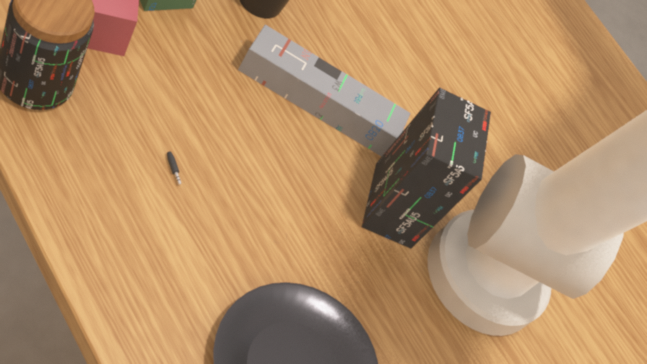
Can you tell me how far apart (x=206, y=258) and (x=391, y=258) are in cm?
20.5

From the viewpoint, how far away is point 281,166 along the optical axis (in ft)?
3.317

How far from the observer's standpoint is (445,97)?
946 millimetres

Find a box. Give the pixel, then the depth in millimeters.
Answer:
(323,91), 1036 millimeters

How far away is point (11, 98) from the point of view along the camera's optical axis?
91.2cm

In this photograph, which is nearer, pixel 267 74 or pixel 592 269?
pixel 592 269

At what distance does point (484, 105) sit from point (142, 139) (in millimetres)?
451

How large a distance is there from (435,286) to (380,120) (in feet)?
0.631

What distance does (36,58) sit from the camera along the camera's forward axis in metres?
0.857

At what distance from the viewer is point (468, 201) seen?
1.093m

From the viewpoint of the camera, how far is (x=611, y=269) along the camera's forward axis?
1.128 meters

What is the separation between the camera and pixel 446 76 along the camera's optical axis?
3.895 ft

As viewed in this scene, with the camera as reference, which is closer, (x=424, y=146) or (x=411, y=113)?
(x=424, y=146)

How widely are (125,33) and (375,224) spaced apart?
0.326 meters

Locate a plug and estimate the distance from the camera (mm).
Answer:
[173,166], 948 mm

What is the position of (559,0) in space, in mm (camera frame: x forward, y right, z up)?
(1367, 341, 262)

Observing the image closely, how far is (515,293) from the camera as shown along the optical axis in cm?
98.4

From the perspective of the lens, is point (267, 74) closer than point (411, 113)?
Yes

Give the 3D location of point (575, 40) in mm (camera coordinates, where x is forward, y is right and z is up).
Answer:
(1333, 354, 199)
